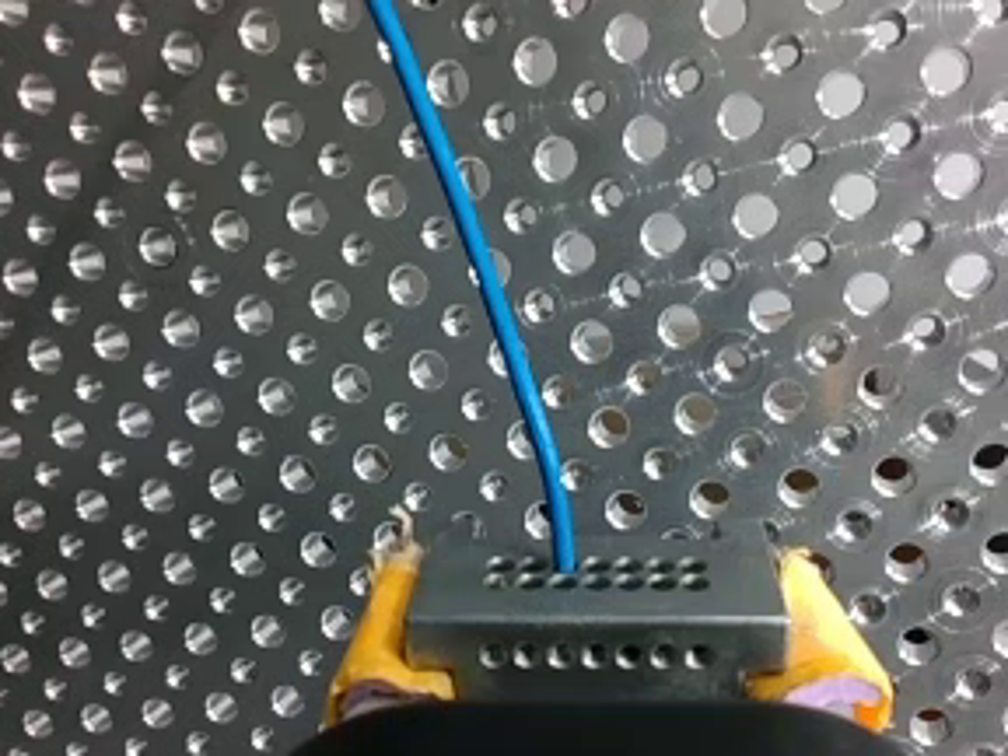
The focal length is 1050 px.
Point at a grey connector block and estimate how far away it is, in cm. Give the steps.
Pixel: (649, 628)
Endpoints: (410, 621), (784, 613)
Apparent size = sqrt((784 - 410)**2 + (621 - 613)**2) = 374 px
Physical size ~ 4.0 cm
Distance = focal length * physical size / apparent size = 1050 * 4.0 / 374 = 11.2 cm
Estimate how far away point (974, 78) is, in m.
0.206
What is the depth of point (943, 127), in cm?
20.9
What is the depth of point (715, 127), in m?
0.218
